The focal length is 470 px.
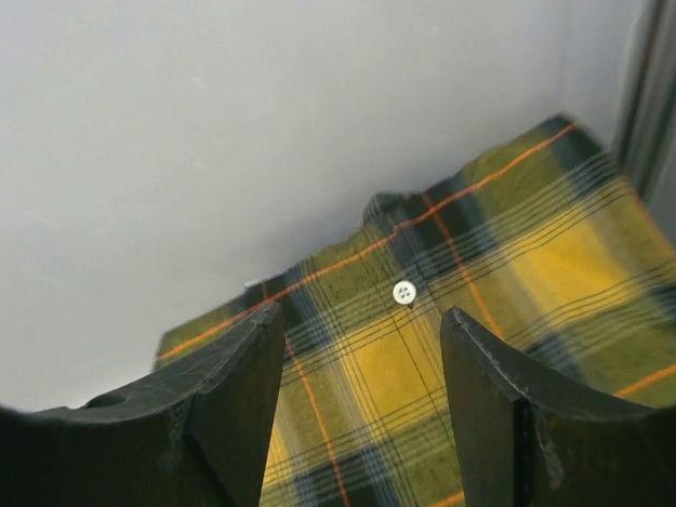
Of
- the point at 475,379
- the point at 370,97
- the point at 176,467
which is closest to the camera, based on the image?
the point at 176,467

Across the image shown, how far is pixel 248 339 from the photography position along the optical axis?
0.112m

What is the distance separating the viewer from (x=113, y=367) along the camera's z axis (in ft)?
1.575

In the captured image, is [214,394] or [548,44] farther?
[548,44]

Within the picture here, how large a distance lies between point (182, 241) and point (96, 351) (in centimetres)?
18.1

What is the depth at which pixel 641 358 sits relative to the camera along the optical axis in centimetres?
21.1

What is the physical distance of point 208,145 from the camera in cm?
27.9

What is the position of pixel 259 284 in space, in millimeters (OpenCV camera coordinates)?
(-48, 20, 294)

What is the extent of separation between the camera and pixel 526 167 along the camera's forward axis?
258 mm

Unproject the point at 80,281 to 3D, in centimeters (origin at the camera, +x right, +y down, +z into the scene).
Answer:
(-18.9, 2.1, 35.6)

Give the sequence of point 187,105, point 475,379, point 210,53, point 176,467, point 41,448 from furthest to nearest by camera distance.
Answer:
point 187,105 → point 210,53 → point 475,379 → point 176,467 → point 41,448

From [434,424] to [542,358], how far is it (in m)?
0.064

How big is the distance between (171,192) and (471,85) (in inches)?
7.84

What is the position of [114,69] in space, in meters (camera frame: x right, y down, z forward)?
(-0.106, -0.087, 0.230)

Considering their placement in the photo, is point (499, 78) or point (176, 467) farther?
point (499, 78)

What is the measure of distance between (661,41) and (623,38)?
0.071 ft

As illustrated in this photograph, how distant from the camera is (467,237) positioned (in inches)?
10.44

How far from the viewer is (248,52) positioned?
9.31 inches

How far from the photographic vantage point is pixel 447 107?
0.296 m

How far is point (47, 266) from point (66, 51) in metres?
0.172

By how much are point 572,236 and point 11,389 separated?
0.517 m

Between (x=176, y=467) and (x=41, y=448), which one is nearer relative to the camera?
(x=41, y=448)

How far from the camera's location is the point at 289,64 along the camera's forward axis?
24.6cm
